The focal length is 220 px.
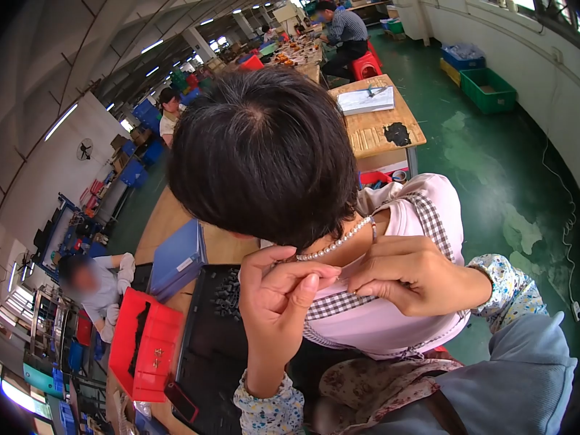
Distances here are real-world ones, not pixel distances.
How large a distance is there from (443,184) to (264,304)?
27.2 centimetres

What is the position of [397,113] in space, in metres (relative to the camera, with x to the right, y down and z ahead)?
(0.465, -0.450, 0.815)

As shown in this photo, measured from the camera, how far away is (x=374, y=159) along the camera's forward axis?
3.892ft

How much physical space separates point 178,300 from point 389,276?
0.819 meters

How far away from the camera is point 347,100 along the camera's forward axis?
999mm

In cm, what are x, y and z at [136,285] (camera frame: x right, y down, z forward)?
(-80.3, 35.7, 92.5)

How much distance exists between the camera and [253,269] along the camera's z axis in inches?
7.64

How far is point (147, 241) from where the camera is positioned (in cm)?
114.4

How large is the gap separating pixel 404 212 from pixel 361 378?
1.484 ft

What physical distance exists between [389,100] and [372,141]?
272 mm

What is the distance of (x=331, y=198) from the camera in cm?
19.1

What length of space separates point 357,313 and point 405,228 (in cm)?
11.6

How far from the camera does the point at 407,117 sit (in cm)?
76.9

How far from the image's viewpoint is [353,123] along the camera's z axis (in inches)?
35.53

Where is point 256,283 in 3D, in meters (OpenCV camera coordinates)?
(-0.030, 0.059, 0.193)

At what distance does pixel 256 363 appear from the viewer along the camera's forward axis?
0.614 ft

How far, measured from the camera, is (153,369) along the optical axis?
1.704 feet

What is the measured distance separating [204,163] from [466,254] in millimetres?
1306
